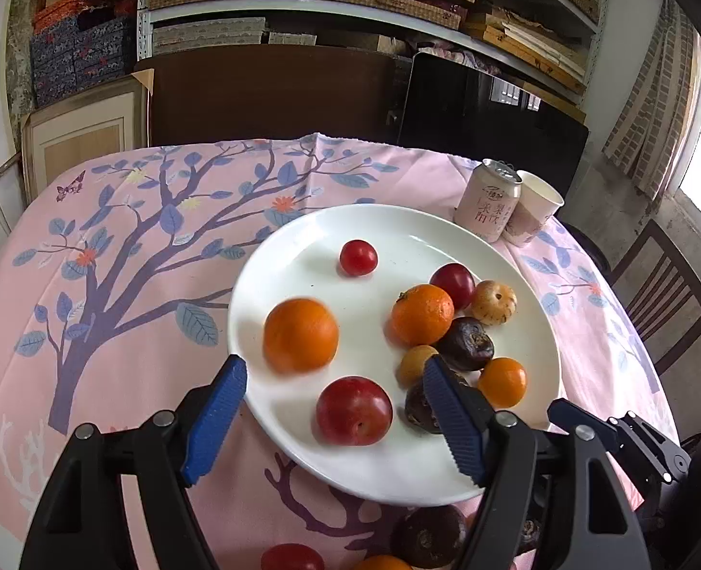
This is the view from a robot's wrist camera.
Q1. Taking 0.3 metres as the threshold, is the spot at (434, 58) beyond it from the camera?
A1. Yes.

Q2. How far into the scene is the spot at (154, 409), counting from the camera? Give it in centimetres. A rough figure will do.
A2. About 15 centimetres.

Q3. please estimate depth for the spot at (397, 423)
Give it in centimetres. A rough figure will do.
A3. About 17 centimetres.

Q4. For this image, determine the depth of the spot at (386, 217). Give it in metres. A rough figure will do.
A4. About 0.28 metres.

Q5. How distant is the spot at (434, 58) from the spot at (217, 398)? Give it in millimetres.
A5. About 1047 millimetres.

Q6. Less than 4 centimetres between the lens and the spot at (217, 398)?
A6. No.

